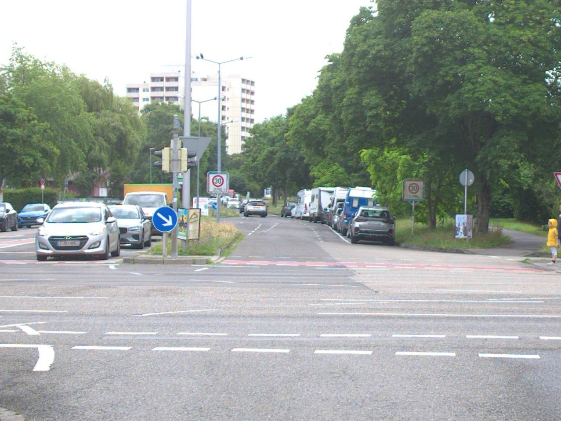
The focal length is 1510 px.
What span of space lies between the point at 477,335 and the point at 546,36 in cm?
4102

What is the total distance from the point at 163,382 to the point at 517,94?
146 ft

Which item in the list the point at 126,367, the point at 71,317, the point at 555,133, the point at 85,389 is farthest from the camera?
the point at 555,133

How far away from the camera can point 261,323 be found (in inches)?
657

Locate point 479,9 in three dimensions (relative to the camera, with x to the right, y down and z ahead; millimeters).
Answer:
(7287, -7297, 55057)

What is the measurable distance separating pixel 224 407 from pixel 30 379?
6.34ft

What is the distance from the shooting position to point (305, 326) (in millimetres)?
16204

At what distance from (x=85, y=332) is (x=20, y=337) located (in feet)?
3.10

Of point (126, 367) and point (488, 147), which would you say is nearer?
point (126, 367)

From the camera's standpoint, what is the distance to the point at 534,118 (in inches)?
2171

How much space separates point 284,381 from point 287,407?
4.08 feet

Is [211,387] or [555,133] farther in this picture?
[555,133]

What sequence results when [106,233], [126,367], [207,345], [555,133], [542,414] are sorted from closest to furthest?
[542,414], [126,367], [207,345], [106,233], [555,133]

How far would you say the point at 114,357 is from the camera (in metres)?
12.5

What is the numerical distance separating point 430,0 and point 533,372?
45.9 m

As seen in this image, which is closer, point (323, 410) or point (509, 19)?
point (323, 410)

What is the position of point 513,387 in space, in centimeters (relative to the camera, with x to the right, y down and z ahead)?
(169, 128, 1091)

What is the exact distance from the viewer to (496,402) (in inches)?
398

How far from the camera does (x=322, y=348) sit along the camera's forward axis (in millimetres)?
13567

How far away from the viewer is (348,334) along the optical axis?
15.2 m

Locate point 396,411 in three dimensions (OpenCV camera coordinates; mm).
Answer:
(762, 1308, 9838)

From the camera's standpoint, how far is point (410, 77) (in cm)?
6153

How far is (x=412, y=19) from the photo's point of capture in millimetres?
56726
